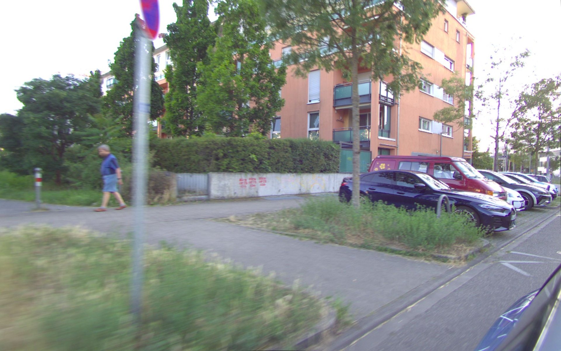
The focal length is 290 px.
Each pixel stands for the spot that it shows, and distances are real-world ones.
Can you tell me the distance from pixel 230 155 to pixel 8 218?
21.4ft

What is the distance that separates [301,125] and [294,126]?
0.65 m

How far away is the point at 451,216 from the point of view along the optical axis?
19.4 ft

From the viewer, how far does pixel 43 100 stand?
1102 centimetres

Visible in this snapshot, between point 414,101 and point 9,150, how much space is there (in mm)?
23043

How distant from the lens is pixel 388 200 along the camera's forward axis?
27.7ft

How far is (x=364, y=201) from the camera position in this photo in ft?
24.9

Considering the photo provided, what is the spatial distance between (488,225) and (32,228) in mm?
8318

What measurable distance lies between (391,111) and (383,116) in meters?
0.62

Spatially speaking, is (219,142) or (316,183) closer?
(219,142)

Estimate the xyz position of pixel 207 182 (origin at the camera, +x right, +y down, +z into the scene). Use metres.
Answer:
(-2.53, 0.35, 10.68)

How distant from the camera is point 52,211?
729 centimetres

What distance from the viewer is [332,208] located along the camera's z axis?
22.8ft

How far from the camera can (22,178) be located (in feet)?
43.8

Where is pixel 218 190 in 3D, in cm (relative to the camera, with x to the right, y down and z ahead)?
(-216, 65, 1079)

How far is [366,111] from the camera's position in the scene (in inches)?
810

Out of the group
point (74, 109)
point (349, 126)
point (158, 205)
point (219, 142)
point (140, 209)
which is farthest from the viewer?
point (349, 126)

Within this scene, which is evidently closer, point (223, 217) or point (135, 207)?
point (223, 217)

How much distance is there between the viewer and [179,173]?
39.9 feet

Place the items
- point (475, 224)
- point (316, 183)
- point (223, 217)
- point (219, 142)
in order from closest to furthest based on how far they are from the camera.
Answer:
point (475, 224) → point (223, 217) → point (219, 142) → point (316, 183)

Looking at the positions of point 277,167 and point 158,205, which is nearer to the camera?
point 158,205

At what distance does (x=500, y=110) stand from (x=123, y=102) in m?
26.8

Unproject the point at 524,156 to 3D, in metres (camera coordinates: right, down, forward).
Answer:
(37.18, -2.21, 43.51)
